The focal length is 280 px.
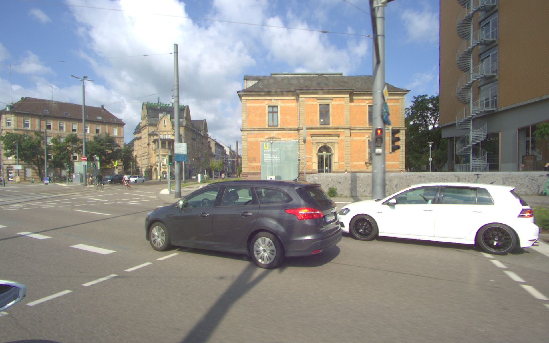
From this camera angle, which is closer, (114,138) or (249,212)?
(249,212)

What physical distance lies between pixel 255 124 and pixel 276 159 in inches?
409

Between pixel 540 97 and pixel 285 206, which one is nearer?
pixel 285 206

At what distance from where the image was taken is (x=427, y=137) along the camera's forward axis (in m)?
60.6

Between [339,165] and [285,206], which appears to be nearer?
[285,206]

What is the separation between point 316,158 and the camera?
3989cm

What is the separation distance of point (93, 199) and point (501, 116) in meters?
38.6

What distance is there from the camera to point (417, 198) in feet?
22.4

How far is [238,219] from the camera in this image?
507 cm

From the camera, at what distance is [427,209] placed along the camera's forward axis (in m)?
6.26

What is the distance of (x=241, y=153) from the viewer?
3439cm

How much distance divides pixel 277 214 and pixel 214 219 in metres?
1.26

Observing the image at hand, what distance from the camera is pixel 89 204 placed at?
52.4 feet

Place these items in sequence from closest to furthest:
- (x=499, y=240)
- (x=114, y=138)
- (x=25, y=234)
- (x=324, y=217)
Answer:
(x=324, y=217) → (x=499, y=240) → (x=25, y=234) → (x=114, y=138)

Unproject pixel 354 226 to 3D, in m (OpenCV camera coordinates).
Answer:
(2.01, 1.20, 7.03)

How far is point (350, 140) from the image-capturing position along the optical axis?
3461 cm

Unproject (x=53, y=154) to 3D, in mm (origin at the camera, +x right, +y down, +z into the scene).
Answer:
(-54857, -5396, 69547)

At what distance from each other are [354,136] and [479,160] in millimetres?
15211

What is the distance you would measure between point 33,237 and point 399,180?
55.5ft

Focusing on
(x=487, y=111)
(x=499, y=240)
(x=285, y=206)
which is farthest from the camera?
(x=487, y=111)

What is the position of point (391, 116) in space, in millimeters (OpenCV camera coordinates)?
(14412, -7193, 34656)

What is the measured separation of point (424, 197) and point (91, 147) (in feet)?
256

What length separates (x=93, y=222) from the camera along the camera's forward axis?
9.94 metres
